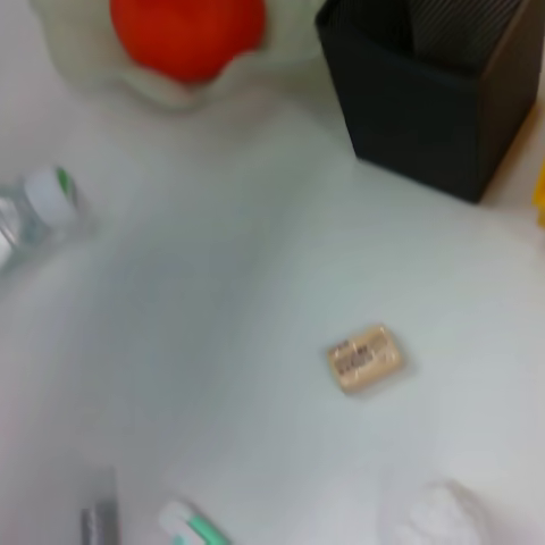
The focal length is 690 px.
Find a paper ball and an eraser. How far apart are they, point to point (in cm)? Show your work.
Paper ball: at (435, 518), depth ~ 28.9 cm
Eraser: at (365, 359), depth ~ 31.7 cm
Difference in the image plane ~ 6.8 cm
Depth difference = 31.7 - 28.9 = 2.8 cm
Straight-line distance = sqrt(difference in the image plane**2 + depth difference**2) = sqrt(6.8**2 + 2.8**2) = 7.4 cm
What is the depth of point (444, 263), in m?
0.339
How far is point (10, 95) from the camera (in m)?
0.446
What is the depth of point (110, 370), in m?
0.358
